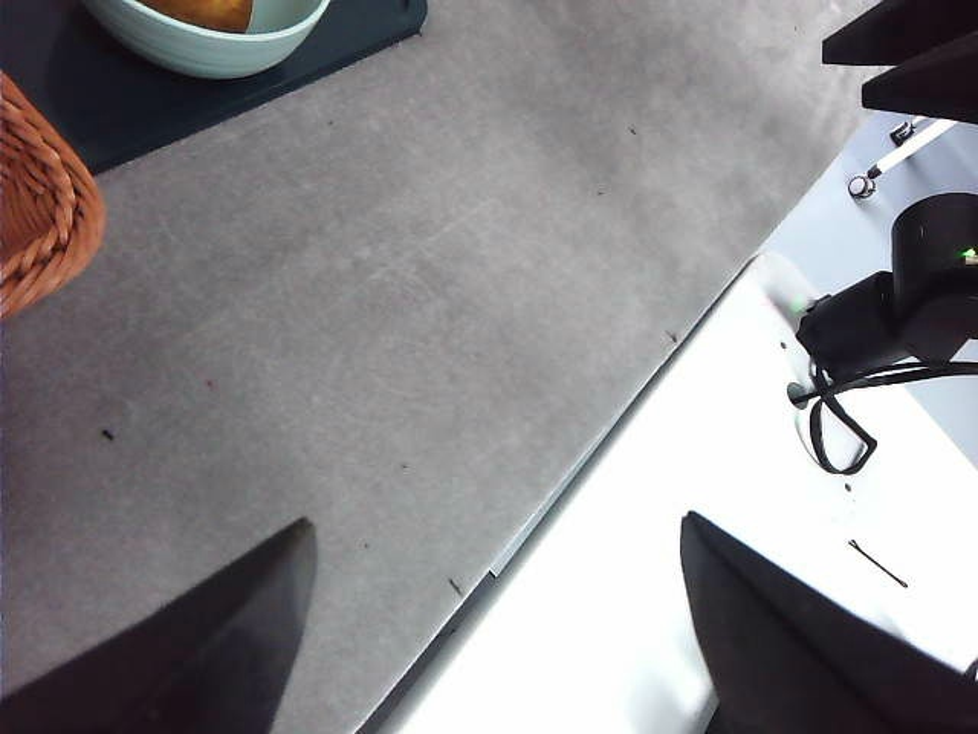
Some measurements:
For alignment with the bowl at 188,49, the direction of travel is left.
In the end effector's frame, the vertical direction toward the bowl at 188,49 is up.
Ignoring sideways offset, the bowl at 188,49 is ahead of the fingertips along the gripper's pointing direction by 22 centimeters.
